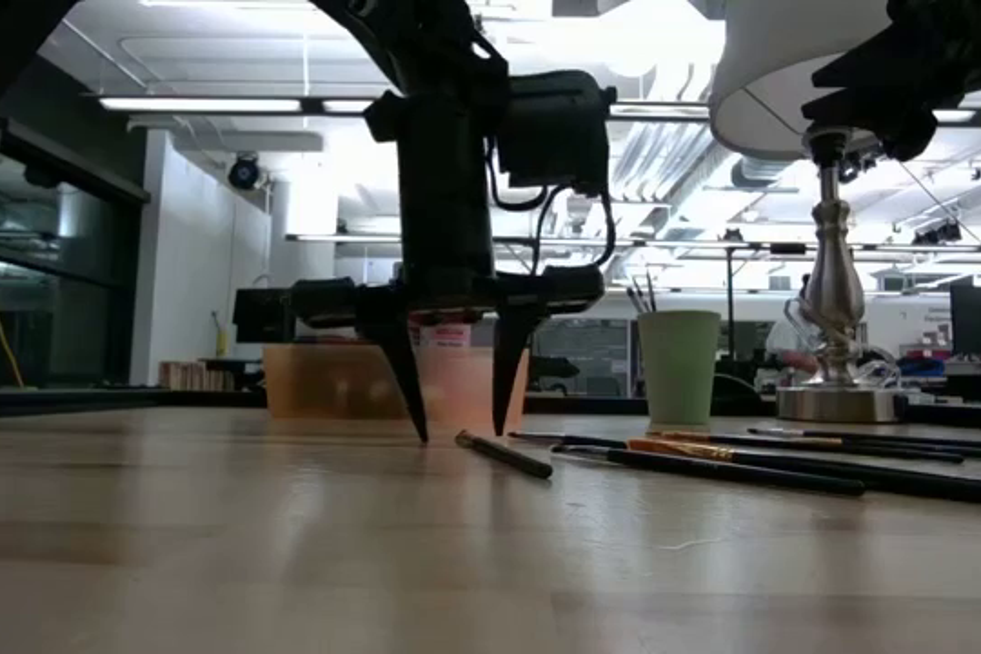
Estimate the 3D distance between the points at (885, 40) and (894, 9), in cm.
8.8
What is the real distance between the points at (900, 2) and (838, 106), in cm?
9.6
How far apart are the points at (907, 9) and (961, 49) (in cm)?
4.7
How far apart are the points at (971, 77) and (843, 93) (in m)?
0.082
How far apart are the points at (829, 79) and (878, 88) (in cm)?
6.9
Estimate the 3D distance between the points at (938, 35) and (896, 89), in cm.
8.4
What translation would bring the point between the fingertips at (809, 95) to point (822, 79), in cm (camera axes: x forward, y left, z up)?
-2.2, 0.2, 0.4
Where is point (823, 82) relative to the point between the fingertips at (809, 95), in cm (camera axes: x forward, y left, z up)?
-2.4, 0.1, 0.0
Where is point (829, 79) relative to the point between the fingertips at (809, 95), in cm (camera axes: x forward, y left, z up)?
-2.5, -0.2, 0.2
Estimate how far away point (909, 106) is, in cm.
47.0
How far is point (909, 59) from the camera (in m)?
0.413
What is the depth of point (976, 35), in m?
0.380
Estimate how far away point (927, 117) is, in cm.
48.9
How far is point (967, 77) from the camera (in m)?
0.422
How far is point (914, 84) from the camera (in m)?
0.461
